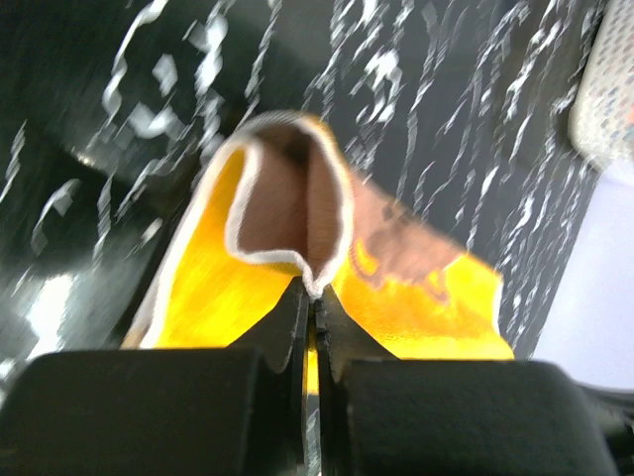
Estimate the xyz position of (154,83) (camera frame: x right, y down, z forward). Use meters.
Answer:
(-0.069, -0.067, 0.162)

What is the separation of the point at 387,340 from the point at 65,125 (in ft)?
0.604

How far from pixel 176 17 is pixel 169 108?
37 millimetres

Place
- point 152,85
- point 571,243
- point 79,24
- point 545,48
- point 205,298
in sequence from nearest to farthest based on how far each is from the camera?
1. point 79,24
2. point 152,85
3. point 205,298
4. point 545,48
5. point 571,243

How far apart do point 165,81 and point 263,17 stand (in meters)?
0.059

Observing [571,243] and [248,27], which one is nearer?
[248,27]

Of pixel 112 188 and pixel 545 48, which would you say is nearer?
pixel 112 188

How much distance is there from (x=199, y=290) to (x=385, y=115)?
166 mm

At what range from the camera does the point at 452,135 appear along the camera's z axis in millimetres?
317

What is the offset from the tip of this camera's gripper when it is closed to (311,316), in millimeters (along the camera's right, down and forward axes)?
(0, 1, -43)

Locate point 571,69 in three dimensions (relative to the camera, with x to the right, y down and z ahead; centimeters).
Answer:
(29.0, -19.7, 43.8)

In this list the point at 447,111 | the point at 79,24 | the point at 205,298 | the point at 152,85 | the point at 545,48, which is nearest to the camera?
the point at 79,24

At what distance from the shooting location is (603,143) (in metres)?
0.457

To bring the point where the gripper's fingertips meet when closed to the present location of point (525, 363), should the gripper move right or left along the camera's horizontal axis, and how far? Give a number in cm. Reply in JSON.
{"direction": "right", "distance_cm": 2.0}

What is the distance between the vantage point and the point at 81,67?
0.472ft

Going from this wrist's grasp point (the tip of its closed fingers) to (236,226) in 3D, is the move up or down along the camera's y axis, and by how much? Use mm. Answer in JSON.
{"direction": "up", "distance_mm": 26}

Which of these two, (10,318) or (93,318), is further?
(93,318)

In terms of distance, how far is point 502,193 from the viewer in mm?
412

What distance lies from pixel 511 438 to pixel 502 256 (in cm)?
47.5

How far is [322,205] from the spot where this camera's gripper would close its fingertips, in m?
0.036

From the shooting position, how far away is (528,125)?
406 mm

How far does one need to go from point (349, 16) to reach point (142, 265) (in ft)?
0.573

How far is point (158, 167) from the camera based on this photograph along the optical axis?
0.565 feet

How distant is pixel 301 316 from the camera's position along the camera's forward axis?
0.103m

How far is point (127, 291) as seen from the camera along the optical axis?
0.587 ft

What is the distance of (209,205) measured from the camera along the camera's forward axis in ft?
0.606

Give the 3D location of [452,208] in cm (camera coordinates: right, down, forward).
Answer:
(12.1, -3.0, 35.0)
